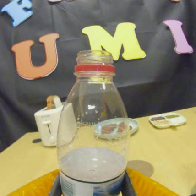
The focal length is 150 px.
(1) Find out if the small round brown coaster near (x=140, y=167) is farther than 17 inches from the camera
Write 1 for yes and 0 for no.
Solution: 0
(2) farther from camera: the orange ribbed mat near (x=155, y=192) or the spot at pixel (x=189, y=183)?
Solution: The spot at pixel (x=189, y=183).
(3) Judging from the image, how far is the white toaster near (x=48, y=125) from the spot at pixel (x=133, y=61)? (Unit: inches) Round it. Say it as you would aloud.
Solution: Twenty-four inches.
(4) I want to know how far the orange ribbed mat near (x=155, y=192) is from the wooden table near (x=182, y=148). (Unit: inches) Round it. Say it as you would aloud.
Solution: Fourteen inches.
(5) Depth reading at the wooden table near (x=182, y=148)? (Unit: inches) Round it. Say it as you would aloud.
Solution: Fifteen inches.
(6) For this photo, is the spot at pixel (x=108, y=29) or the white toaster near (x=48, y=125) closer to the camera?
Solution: The white toaster near (x=48, y=125).
